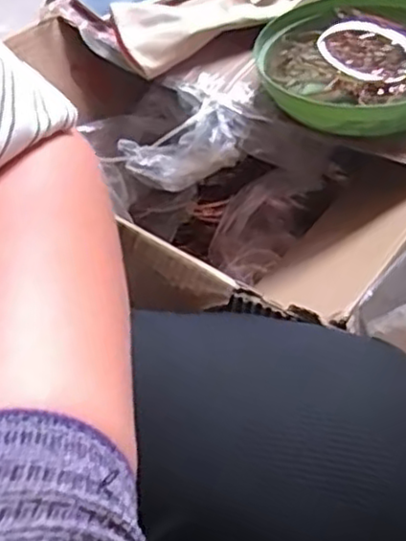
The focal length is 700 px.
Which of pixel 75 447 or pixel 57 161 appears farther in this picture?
pixel 57 161

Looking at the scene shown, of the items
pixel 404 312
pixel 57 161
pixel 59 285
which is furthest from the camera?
pixel 404 312

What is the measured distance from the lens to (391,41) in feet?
2.329

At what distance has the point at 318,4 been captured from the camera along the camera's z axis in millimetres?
799

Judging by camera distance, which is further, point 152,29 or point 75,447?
point 152,29

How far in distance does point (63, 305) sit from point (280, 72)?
1.892 ft

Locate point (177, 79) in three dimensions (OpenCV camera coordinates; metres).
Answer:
(-0.028, -0.211, 0.763)

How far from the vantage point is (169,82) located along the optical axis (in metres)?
0.764

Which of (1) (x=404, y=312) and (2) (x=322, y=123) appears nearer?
(1) (x=404, y=312)

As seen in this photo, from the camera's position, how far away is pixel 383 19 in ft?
2.509

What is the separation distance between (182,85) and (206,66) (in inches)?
1.75

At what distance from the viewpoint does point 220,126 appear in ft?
2.401

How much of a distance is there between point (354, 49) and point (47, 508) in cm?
65.2

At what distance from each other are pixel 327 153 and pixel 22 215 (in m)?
0.679

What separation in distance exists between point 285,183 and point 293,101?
0.162 metres

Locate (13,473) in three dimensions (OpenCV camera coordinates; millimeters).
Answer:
(-45, 48, 174)

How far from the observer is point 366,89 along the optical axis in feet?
2.282

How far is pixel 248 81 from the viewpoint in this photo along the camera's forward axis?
0.767 metres

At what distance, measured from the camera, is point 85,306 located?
25.8 cm

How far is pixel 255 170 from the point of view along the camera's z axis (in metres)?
0.902

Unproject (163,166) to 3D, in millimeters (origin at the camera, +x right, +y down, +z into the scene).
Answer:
(-42, -111, 740)

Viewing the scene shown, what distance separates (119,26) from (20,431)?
676 millimetres

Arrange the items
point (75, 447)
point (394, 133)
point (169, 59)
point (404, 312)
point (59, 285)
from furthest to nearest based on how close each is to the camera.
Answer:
1. point (169, 59)
2. point (394, 133)
3. point (404, 312)
4. point (59, 285)
5. point (75, 447)
